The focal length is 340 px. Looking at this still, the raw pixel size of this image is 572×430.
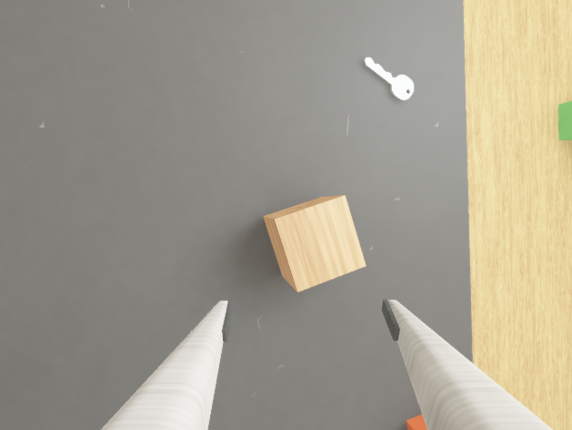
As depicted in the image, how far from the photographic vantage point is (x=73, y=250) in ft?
0.839

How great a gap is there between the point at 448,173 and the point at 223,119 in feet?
0.695

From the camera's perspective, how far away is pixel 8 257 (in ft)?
0.810

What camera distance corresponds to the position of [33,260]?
0.250 m

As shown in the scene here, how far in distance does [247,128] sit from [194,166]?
53mm

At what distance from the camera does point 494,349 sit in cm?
133.7

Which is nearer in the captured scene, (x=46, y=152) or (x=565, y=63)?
(x=46, y=152)

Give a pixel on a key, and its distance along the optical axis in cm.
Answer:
(395,84), 30.3 cm

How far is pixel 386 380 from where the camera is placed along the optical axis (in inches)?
12.36

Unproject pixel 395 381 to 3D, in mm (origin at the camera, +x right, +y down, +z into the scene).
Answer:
(101, 153, 316)

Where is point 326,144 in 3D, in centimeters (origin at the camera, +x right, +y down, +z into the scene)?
(3.5, -6.1, 29.5)

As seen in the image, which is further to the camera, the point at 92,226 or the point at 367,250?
the point at 367,250

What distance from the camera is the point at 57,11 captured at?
0.816 ft

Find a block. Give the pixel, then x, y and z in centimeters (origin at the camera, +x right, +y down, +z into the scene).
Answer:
[315, 241], at (2.0, 1.9, 23.9)

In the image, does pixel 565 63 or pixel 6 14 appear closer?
pixel 6 14

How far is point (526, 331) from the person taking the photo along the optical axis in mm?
1367

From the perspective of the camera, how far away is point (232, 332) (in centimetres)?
28.3

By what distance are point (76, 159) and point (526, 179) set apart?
1.554 meters

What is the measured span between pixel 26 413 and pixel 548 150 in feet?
5.613
